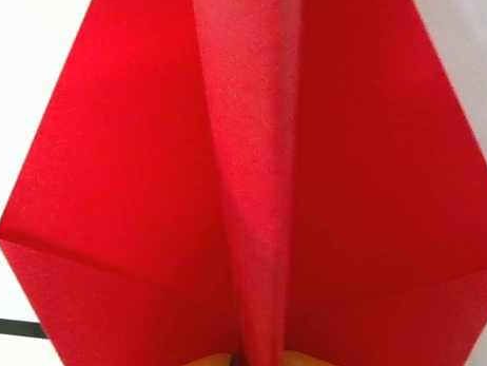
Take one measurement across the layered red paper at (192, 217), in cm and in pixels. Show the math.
Physical span ≈ 10.3 cm
Endpoints: (27, 291), (457, 99)
Span in pixels = √((457 - 27)² + (291 - 99)²) = 471 px
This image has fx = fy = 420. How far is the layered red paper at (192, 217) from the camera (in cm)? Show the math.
Distance = focal length × physical span / span in pixels = 420 × 10.3 / 471 = 9.2 cm
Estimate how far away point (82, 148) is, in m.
0.091
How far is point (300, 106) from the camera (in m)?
0.089
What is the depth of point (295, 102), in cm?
8.8
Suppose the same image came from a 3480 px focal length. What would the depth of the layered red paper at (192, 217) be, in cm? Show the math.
Distance = focal length × physical span / span in pixels = 3480 × 10.3 / 471 = 76.1 cm
